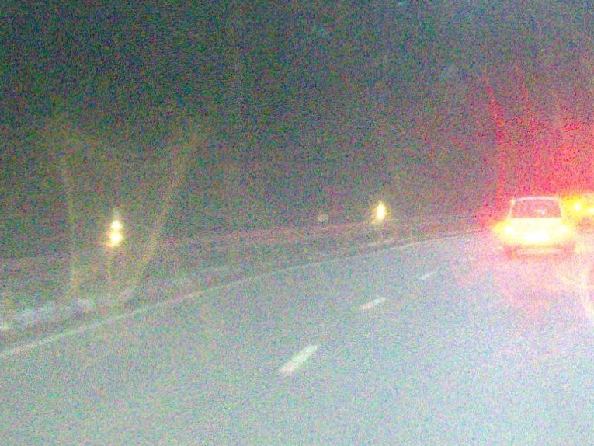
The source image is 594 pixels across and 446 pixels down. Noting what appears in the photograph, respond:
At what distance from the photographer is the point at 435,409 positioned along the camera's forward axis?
753 inches

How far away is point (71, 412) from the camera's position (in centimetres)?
1839

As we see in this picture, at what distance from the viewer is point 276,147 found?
210 ft

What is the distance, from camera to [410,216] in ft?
257

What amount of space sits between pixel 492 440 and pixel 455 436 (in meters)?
0.48

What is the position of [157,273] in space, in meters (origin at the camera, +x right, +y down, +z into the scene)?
(-2.03, 0.73, 38.71)

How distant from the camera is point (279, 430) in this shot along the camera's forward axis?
17316 mm

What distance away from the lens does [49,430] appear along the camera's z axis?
17171 mm

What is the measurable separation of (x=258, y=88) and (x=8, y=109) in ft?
65.9

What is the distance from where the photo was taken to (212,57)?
62032 mm

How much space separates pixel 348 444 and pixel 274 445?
1.52ft

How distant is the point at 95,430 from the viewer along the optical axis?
56.6 feet

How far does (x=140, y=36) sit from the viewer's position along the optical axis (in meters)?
60.9

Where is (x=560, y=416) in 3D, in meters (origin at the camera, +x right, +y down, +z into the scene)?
(1.90, 1.39, 19.20)

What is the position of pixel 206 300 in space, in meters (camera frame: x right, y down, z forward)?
(-1.31, 1.11, 38.95)

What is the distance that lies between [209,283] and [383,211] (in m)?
39.6
